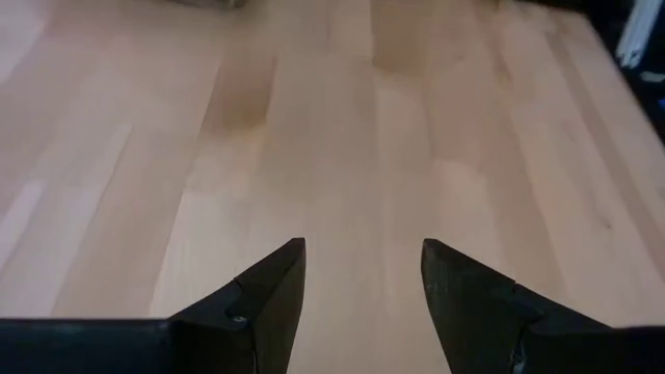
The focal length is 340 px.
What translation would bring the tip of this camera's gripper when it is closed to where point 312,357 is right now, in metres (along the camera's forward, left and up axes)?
(0.081, 0.023, -0.076)

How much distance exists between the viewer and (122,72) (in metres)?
0.27

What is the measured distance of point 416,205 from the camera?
0.846 ft

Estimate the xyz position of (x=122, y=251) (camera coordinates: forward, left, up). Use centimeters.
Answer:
(20.0, 12.8, -3.7)

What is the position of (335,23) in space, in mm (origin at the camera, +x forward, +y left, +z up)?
(354, 1, 177)

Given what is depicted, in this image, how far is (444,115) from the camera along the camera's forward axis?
12.39 inches

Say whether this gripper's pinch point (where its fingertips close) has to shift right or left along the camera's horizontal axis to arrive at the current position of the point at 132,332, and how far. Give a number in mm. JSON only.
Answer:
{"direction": "left", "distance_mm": 32}

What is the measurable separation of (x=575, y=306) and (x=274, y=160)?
0.797 feet

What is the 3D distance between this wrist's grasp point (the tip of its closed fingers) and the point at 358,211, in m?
0.14

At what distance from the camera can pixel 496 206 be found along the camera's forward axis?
0.893ft

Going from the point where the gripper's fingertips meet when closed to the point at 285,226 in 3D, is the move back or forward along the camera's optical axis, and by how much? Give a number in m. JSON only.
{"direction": "forward", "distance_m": 0.118}

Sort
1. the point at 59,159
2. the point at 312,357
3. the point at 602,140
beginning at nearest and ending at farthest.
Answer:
1. the point at 312,357
2. the point at 59,159
3. the point at 602,140

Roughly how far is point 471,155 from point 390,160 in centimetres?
7.8

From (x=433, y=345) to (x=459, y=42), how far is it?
1.074 ft

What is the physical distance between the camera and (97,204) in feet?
0.69

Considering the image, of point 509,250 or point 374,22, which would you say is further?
point 374,22

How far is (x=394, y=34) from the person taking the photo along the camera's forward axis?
364 millimetres

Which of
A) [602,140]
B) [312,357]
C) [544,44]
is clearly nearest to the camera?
[312,357]

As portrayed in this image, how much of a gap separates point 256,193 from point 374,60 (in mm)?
190

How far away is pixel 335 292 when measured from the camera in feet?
0.70

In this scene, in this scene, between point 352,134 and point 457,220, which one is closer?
point 457,220

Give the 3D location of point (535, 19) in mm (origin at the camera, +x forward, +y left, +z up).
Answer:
(443, -266, 228)

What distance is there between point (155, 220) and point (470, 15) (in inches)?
16.58

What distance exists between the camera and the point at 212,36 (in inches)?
12.17

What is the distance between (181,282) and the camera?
19.8 cm

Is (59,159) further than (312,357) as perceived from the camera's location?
Yes

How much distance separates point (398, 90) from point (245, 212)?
187mm
